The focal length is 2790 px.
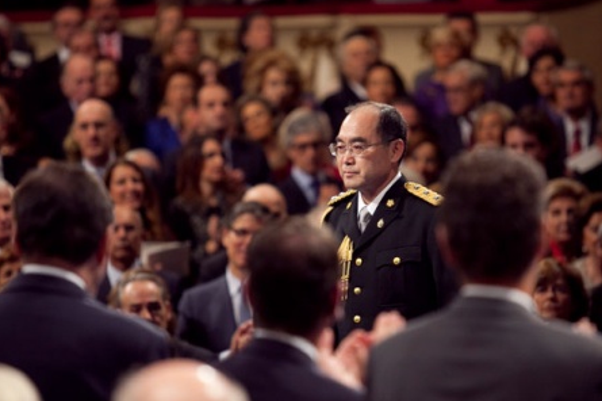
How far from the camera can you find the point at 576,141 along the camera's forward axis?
1701 centimetres

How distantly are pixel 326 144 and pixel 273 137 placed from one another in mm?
1377

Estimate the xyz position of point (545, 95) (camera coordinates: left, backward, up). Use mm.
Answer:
(-1543, -17594, 661)

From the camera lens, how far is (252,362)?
5.84m

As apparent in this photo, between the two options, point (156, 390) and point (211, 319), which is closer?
point (156, 390)

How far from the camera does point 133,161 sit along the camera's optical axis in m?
14.8

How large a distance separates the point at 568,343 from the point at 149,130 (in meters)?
12.5

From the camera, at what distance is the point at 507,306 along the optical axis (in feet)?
17.8

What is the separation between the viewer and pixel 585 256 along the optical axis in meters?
14.1

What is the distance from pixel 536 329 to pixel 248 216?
319 inches

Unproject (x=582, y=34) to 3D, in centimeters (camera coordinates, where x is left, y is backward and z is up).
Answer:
(-202, -2000, 119)

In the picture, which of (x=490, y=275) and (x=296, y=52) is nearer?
(x=490, y=275)

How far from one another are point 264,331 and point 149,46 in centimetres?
1427

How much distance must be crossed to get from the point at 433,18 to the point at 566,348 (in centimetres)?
1519

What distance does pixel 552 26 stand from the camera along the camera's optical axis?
781 inches

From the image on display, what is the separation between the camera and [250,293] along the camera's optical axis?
5931mm

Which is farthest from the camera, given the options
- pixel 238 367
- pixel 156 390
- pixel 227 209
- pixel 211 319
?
pixel 227 209

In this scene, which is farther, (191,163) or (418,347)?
(191,163)

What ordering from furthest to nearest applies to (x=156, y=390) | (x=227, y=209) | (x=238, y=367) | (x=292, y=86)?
1. (x=292, y=86)
2. (x=227, y=209)
3. (x=238, y=367)
4. (x=156, y=390)

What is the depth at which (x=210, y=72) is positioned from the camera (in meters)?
18.3

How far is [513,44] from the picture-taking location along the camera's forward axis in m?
19.8

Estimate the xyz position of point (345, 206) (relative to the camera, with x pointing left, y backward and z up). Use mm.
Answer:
(-162, -10113, -22)

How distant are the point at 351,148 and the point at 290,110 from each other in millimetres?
8165
